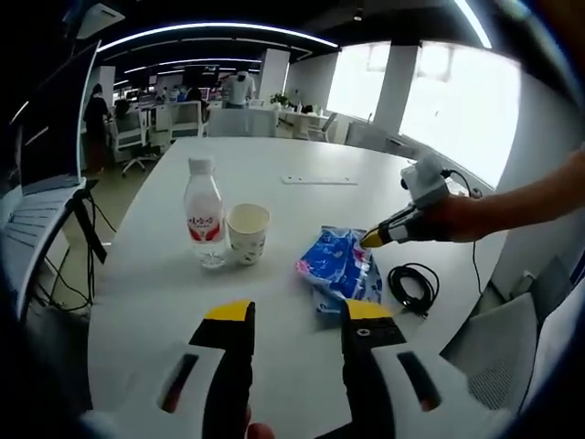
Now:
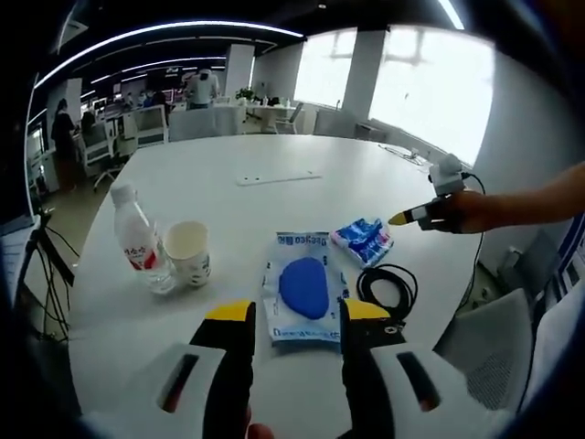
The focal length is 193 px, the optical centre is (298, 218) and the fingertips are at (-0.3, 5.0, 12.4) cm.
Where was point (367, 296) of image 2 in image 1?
[397, 288]
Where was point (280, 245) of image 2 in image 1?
[324, 237]
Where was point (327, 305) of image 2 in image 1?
[364, 291]
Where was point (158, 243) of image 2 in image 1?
[224, 217]
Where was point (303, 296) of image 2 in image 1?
[344, 281]
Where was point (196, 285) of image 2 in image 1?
[246, 263]
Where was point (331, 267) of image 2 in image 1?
[367, 260]
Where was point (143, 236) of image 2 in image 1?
[213, 208]
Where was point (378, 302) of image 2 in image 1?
[407, 294]
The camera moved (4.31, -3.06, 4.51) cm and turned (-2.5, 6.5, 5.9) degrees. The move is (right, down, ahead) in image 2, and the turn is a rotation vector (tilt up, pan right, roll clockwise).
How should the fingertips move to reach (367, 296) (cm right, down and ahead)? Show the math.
Match in image 1: (397, 288)
Lens distortion: significant, but it mostly cancels in the depth
With the camera's turn undone = (397, 288) rotated by (2.5, -6.5, -5.9) degrees = (375, 267)
Shift in y = 267 - 296 = -29 px
Pixels from centre = 267 - 218 = 49 px
Depth = (focal length * move down - pixels from centre * move ahead) / shift = (193 * (-3.06) - 49 * 4.51) / (-29) = (-590.58 - 220.99) / (-29) = -811.57 / (-29) = 28.0 cm
Right of the camera: about 11.3 cm
Down from the camera: about 12.6 cm
Offset = (right, down, depth) - fingertips = (11.3, 12.6, 28.0) - (-0.3, 5.0, 12.4) = (11.6, 7.6, 15.6) cm
Between the fingers? no
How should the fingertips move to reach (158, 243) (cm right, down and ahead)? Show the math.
Match in image 1: (224, 217)
Lens distortion: too large to triangulate
Depth: about 19.2 cm
Right of the camera: about -17.3 cm
Down from the camera: about 3.1 cm
Offset = (right, down, depth) - fingertips = (-17.3, 3.1, 19.2) - (-0.3, 5.0, 12.4) = (-17.0, -1.9, 6.8) cm
Between the fingers? no
